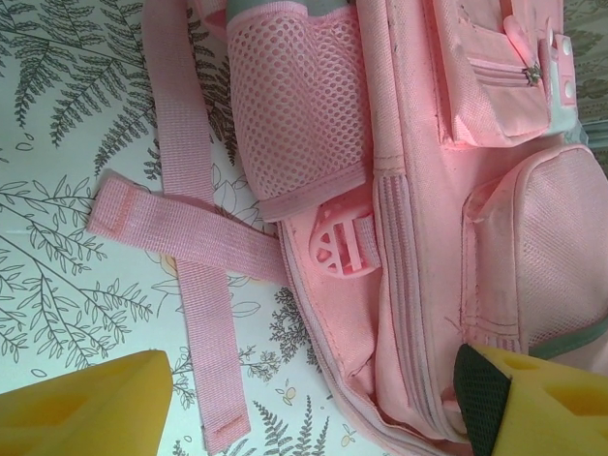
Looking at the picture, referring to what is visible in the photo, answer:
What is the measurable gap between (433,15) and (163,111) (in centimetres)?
12.7

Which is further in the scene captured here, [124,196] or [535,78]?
[535,78]

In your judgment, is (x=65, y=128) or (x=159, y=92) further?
(x=159, y=92)

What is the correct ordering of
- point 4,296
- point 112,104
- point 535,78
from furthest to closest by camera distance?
point 535,78
point 112,104
point 4,296

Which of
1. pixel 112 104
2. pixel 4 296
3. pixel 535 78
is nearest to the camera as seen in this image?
pixel 4 296

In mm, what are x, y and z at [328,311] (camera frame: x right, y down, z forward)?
(12, 41, 185)

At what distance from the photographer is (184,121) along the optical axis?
0.602 ft

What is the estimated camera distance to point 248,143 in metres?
0.159

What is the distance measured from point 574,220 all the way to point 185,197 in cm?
21.0

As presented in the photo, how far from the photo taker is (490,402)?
7.8 cm

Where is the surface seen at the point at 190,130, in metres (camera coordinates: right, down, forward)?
(-0.056, -0.048, 0.186)

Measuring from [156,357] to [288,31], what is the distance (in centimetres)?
12.2

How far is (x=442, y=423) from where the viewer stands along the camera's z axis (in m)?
0.189

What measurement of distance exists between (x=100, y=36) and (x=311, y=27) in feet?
0.296

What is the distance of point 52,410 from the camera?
0.072m

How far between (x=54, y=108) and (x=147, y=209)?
0.176 ft

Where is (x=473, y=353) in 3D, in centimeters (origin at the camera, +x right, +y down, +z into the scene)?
(3.8, 2.8, 8.4)

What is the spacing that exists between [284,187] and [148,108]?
0.248 ft

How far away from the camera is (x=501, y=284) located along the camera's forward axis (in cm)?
17.4

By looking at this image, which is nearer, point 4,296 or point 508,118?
point 4,296

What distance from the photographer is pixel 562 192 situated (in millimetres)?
202

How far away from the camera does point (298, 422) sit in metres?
0.241

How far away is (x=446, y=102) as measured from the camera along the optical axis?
0.527ft
